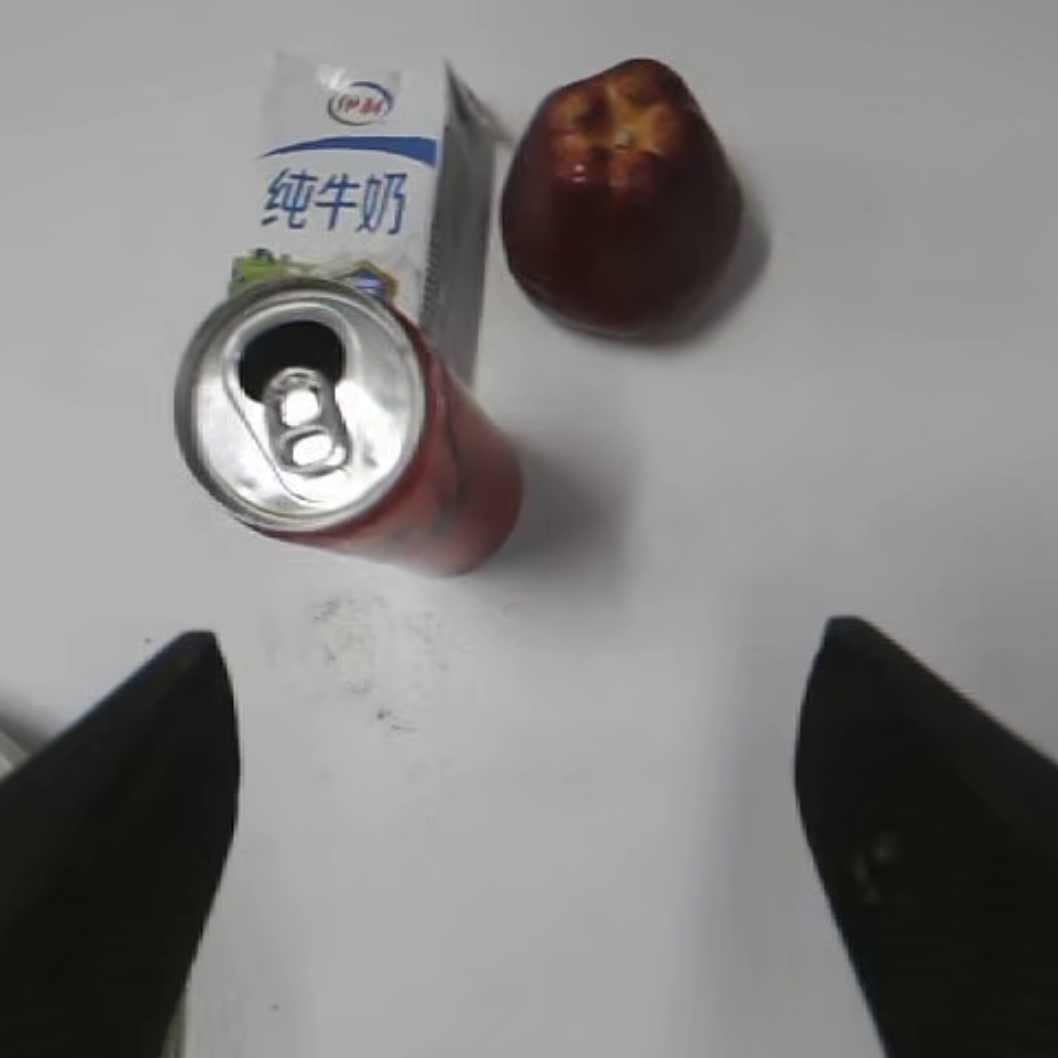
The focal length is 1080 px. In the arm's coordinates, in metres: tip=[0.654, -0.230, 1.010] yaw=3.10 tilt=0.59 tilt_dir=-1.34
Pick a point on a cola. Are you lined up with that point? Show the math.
Cola: at (362, 441)
Where the gripper would land: (632, 667)
Error right in the image ≈ -0.046 m
Error up in the image ≈ 0.048 m
Image right, in the arm's axes = (cos(yaw), sin(yaw)) = (cos(3.10), sin(3.10)) = (-0.999, 0.042)
Image up, in the arm's axes = (-sin(yaw), cos(yaw)) = (-0.042, -0.999)
Move = error right × image right + error up × image up = -0.046 × (-0.999, 0.042) + 0.048 × (-0.042, -0.999) = (0.044, -0.050) m
New position = tip + move = (0.654, -0.230) + (0.044, -0.050) = (0.698, -0.280) m
Length of the move = √(0.044² + (-0.050)²) = 0.067 m
Lined up (within 0.02 m)? 0.067 ≥ 0.02, so no
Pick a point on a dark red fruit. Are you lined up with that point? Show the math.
Dark red fruit: at (620, 197)
Where the gripper would land: (632, 667)
Error right in the image ≈ 0.003 m
Error up in the image ≈ 0.124 m
Image right, in the arm's axes = (cos(yaw), sin(yaw)) = (cos(3.10), sin(3.10)) = (-0.999, 0.042)
Image up, in the arm's axes = (-sin(yaw), cos(yaw)) = (-0.042, -0.999)
Move = error right × image right + error up × image up = 0.003 × (-0.999, 0.042) + 0.124 × (-0.042, -0.999) = (-0.008, -0.124) m
New position = tip + move = (0.654, -0.230) + (-0.008, -0.124) = (0.646, -0.354) m
Length of the move = √((-0.008)² + (-0.124)²) = 0.124 m
Lined up (within 0.02 m)? 0.124 ≥ 0.02, so no
